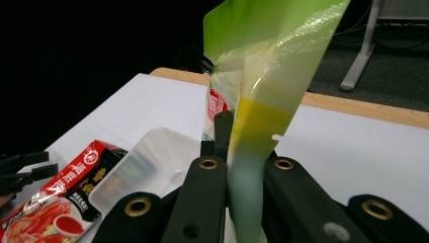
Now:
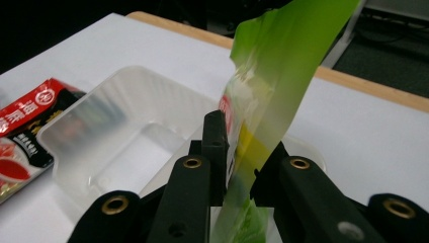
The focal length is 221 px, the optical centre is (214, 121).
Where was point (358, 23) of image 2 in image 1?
[376, 34]
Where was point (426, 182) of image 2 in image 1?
out of view
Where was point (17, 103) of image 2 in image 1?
[70, 165]
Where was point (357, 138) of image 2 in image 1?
[374, 166]
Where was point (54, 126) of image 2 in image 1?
[101, 186]
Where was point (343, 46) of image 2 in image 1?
[364, 59]
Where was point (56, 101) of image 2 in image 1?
[99, 160]
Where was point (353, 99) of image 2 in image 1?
[366, 126]
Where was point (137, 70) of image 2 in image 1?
[161, 130]
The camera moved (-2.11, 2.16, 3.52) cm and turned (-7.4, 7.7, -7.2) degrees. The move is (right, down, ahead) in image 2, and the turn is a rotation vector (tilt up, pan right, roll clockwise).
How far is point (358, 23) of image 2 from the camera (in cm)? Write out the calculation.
Same point in image 1: (376, 34)
Lens distortion: small
Corrected for the turn = (376, 34) rotated by (7.4, -7.7, 7.2) degrees = (352, 28)
Shift in x = 352 - 358 = -6 px, too small to triangulate
Depth ~ 161.5 cm
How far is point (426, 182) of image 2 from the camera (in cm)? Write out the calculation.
Same point in image 1: out of view, so can't triangulate
Depth ~ 23.6 cm
